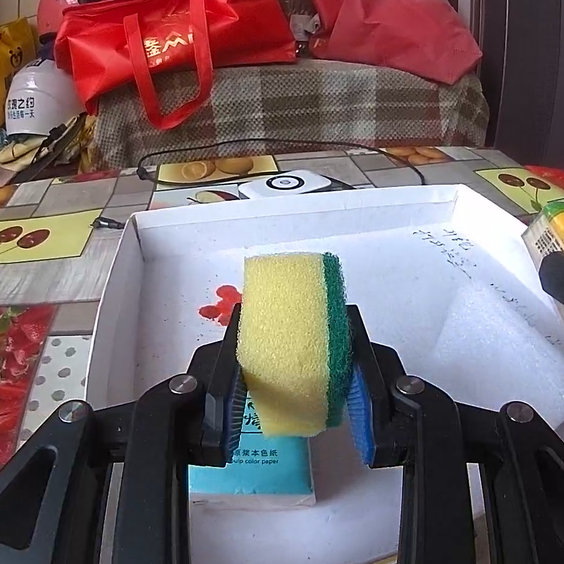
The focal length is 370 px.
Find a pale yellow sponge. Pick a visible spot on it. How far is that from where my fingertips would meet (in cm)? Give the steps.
Where the fingertips would meet: at (293, 325), depth ≈ 13.1 cm
Pale yellow sponge: at (283, 322), depth ≈ 9.2 cm
Ahead = object depth - fingertip depth = 9.2 - 13.1 = -3.9 cm
Right of the fingertips ≈ -0.2 cm
Down from the fingertips ≈ -1.1 cm
Straight-line distance = √(ahead² + right² + down²) = √((-3.9)² + (-0.2)² + (-1.1)²) = 4.1 cm
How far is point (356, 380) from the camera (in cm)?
8.3
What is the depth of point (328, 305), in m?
0.095
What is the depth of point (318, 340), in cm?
8.9
